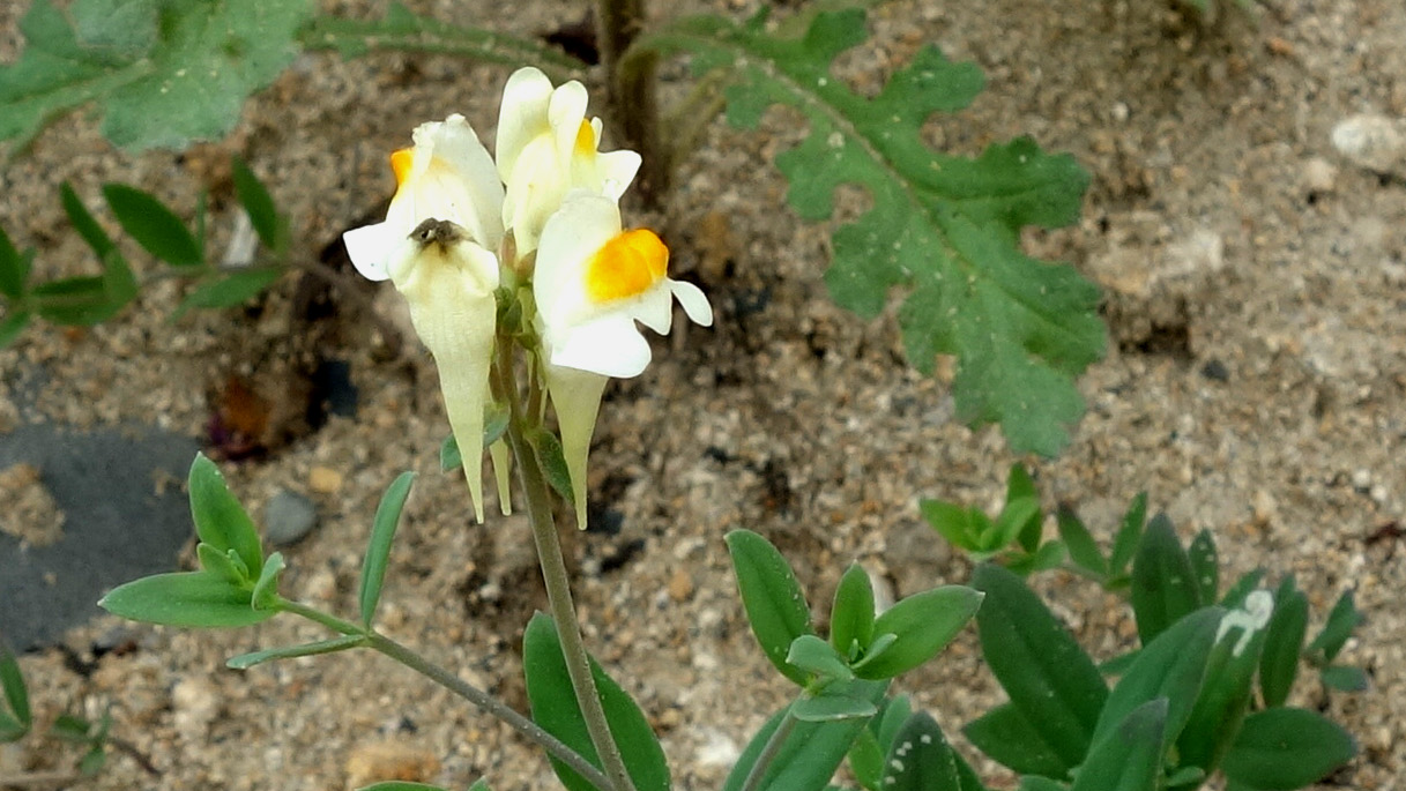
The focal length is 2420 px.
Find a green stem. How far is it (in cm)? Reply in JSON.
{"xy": [610, 751], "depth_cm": 16.7}
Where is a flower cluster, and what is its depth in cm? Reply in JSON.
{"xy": [520, 246], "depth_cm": 15.3}
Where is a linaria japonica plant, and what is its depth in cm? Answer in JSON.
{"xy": [838, 733], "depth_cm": 18.8}
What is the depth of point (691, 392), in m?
0.269
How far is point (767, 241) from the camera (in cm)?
27.7
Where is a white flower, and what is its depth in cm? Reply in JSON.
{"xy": [447, 274], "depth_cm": 14.5}
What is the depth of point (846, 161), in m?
0.249
